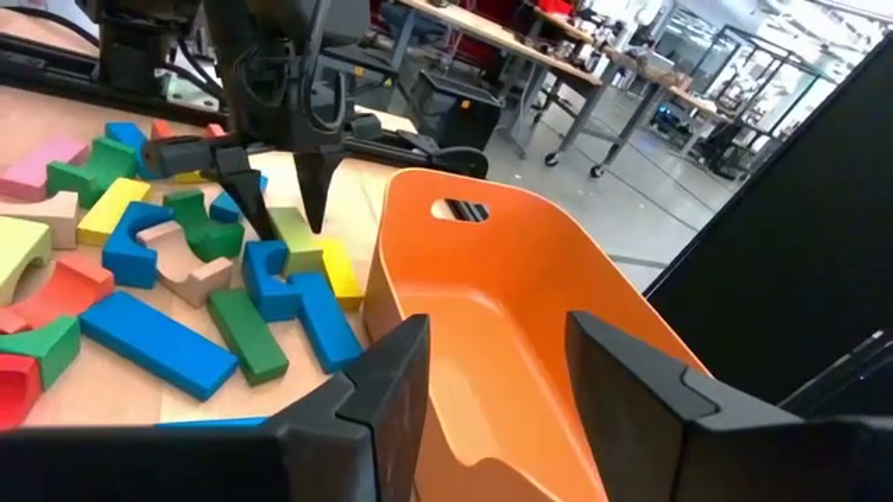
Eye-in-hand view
> Suppose someone at the camera is told the green block @ <243, 328> is rightward of the pink block @ <23, 179>. Were they told the truth?
yes
> Which direction, right or left, is a sideways-moving arm going if it passes over the green block @ <243, 328> before the pink block @ <23, 179>?
left
> If the yellow block @ <129, 190> gets towed away from the middle of the image, which side goes last, right or left?
right
